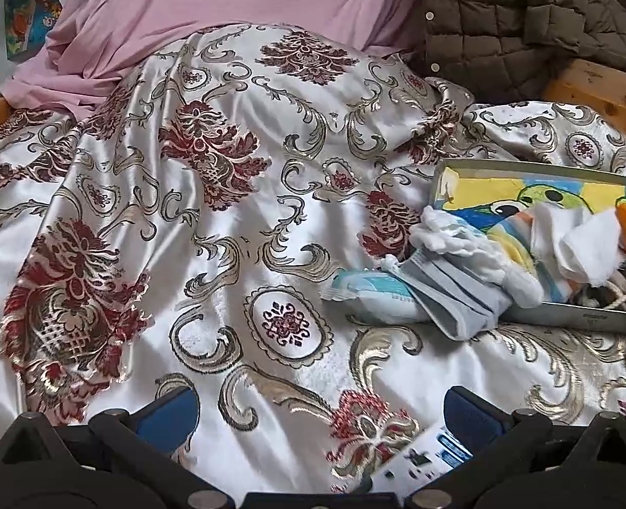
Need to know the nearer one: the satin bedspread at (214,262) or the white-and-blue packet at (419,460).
the white-and-blue packet
